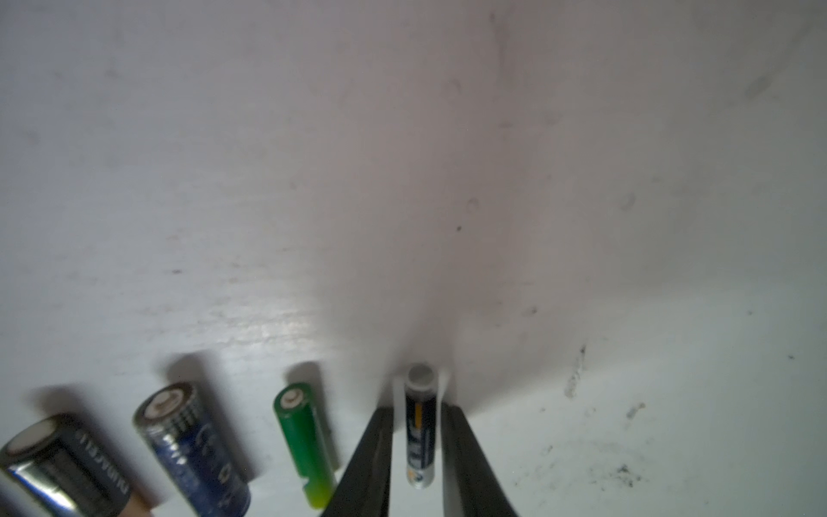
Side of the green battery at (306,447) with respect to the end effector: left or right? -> Left.
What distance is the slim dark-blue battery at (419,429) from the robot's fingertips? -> 0.4 inches.
